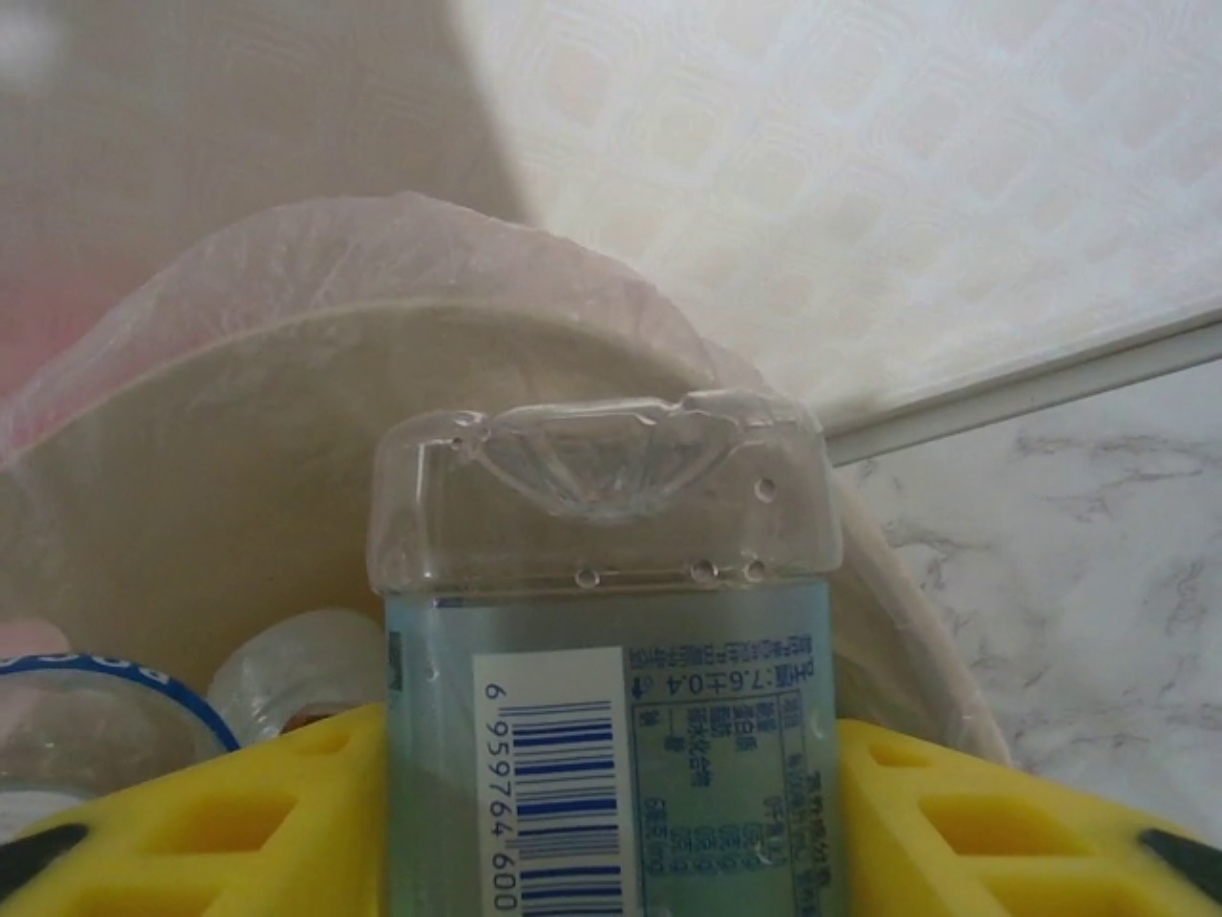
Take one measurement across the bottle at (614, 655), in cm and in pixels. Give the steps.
True size ~ 4.7 cm
Opposite edges: (389, 658), (830, 653)
Apparent size = sqrt((830 - 389)**2 + (658 - 653)**2) = 441 px
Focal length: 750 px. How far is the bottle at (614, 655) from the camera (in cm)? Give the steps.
Distance from the camera = focal length * true size / apparent size = 750 * 4.7 / 441 = 8.0 cm
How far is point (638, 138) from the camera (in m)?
0.283
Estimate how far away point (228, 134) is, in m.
0.255
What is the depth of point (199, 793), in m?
0.070
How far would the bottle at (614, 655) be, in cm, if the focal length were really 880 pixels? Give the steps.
Distance from the camera = focal length * true size / apparent size = 880 * 4.7 / 441 = 9.4 cm
